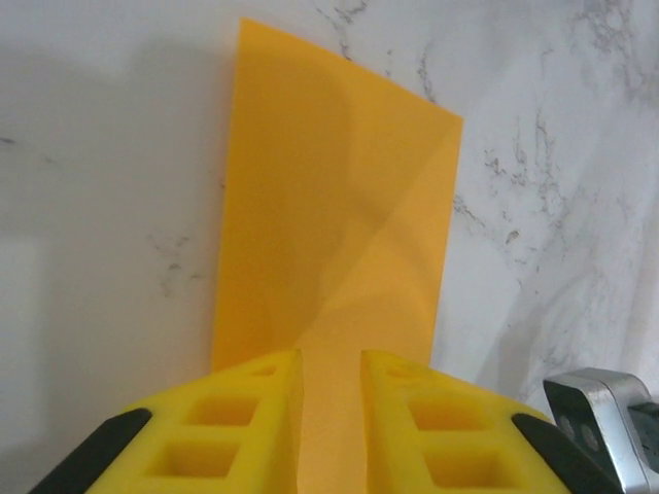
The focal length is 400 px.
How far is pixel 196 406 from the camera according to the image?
67 mm

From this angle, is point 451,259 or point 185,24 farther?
point 451,259

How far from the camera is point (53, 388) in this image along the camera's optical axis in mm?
69

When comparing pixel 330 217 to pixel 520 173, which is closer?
pixel 330 217

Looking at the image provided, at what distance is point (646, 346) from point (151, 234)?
0.645m

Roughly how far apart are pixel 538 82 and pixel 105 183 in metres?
0.196

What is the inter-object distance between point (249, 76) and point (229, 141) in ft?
0.048

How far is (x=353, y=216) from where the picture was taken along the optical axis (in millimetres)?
115

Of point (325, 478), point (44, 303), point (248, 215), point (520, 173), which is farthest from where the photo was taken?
point (520, 173)

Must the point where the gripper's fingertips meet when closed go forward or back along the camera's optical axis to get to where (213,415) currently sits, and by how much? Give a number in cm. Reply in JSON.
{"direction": "back", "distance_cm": 2.4}

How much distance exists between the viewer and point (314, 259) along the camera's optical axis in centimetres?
10.7

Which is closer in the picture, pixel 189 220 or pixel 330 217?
pixel 189 220

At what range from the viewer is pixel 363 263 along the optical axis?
0.397 feet

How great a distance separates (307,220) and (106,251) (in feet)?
0.154

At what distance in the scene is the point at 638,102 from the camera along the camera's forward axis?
1.139ft

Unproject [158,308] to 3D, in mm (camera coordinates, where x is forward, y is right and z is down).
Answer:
(80, -34, 13)

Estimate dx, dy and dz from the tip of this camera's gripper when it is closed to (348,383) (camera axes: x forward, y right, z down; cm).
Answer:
(3.1, 0.5, 1.3)

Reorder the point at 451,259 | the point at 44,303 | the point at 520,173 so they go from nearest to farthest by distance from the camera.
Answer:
1. the point at 44,303
2. the point at 451,259
3. the point at 520,173

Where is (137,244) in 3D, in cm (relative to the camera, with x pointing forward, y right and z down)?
(7.5, -3.6, 0.0)

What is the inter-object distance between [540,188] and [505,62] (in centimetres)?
7.8

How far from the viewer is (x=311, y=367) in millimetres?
113

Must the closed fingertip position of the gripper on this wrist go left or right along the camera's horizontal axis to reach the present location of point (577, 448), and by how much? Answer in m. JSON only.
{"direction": "right", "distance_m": 0.033}

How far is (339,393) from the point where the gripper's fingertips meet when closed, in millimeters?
32

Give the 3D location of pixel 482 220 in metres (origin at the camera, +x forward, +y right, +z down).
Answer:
(0.172, 0.066, -0.010)

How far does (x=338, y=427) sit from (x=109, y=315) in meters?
0.081

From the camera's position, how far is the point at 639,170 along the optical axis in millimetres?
398

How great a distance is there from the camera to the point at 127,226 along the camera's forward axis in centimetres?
7.3
